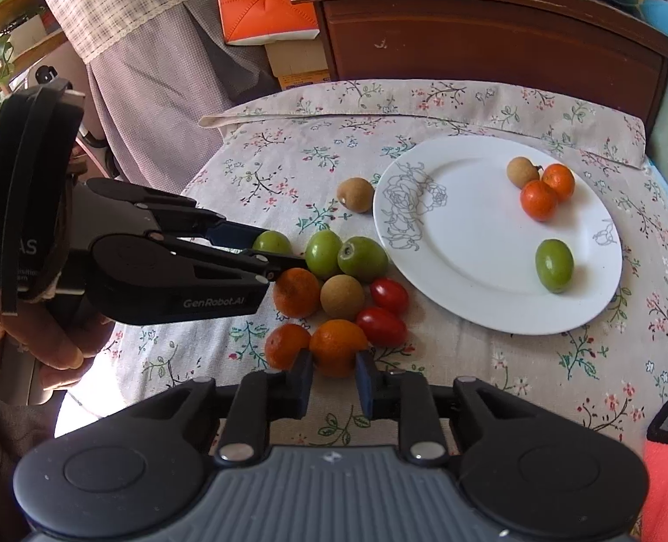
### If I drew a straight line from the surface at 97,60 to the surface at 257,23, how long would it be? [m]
0.309 metres

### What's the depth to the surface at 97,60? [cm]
37.4 centimetres

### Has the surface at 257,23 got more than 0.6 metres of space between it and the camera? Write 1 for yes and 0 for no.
0

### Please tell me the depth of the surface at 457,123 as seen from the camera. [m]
0.323 metres

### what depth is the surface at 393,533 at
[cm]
3.6 centimetres

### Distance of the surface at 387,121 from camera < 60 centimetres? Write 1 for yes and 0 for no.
1

